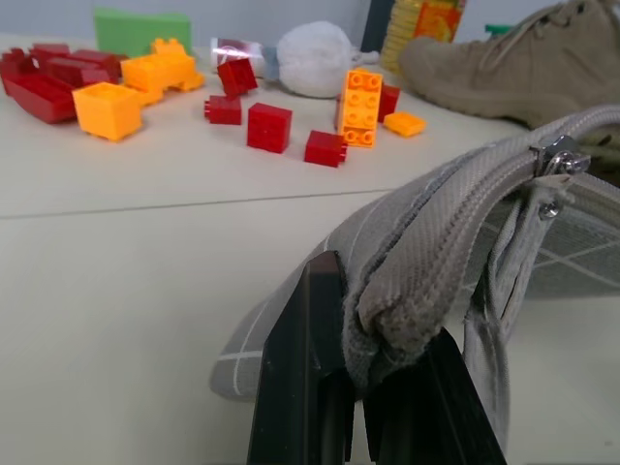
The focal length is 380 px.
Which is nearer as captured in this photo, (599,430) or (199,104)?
(599,430)

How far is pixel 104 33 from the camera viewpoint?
1.299 ft

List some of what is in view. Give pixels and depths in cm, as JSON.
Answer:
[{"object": "grid pouch", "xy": [426, 242], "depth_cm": 6.0}]

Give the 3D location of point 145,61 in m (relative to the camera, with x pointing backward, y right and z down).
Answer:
(-0.343, -0.148, -0.157)

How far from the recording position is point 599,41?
0.375 meters

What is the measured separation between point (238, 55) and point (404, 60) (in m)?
0.213

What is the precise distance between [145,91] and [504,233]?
0.341 m

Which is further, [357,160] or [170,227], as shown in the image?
[357,160]

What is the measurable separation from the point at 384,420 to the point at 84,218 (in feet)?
0.668

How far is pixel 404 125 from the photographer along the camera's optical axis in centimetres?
37.1

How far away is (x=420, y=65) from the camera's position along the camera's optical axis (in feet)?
1.552

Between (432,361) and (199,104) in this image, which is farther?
(199,104)

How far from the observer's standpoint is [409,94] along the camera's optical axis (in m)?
0.501

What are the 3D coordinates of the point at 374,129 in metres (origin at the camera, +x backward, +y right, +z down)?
(-0.337, 0.057, -0.093)

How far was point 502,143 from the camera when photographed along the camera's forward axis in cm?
7.3

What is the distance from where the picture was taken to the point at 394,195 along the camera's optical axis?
7.8 centimetres

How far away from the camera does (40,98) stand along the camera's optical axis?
0.279m

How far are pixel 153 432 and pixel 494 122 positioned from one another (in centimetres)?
47.7
